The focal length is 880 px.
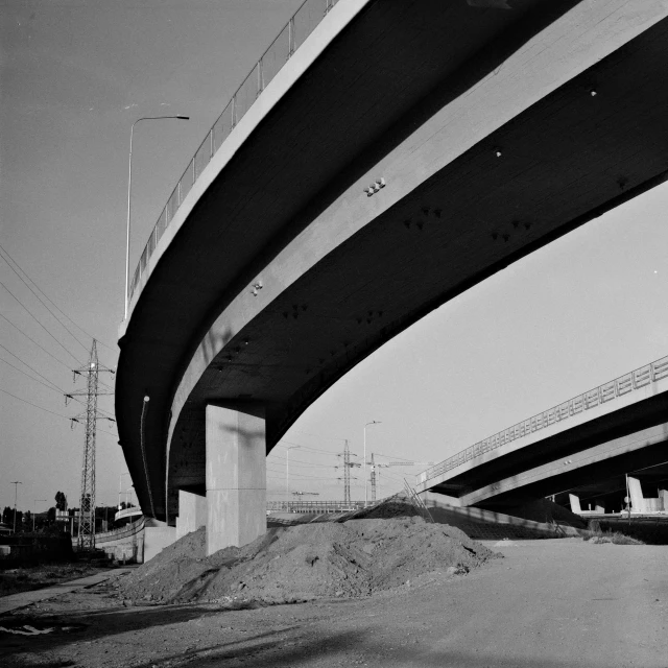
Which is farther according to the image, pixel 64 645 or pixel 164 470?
pixel 164 470

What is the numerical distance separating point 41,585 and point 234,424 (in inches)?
428

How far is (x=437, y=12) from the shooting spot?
13.2 m

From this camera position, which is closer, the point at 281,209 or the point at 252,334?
the point at 281,209

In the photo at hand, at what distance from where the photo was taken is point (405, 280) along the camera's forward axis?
2142 cm

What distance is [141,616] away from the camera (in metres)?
20.9

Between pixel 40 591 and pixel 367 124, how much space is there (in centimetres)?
2434

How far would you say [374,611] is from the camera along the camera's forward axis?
17.1 metres

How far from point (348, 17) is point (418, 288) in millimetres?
9966

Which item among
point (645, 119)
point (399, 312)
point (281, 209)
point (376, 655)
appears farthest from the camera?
point (399, 312)

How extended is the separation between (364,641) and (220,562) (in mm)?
17830

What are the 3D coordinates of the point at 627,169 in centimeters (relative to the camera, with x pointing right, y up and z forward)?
(537, 301, 1603)

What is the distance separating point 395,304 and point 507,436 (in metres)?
30.8

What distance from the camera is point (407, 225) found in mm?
17781

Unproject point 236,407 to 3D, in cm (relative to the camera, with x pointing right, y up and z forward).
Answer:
(-379, -286, 3403)

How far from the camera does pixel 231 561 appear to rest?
96.3 feet

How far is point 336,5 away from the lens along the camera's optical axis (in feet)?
44.5

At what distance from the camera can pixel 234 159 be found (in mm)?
17531

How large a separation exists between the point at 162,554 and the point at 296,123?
33396 millimetres

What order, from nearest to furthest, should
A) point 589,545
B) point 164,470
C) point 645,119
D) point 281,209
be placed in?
point 645,119, point 281,209, point 589,545, point 164,470

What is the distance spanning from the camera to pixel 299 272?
20359 mm

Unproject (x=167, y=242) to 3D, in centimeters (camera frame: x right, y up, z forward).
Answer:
(-416, 228, 2189)

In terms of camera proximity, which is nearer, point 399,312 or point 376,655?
point 376,655
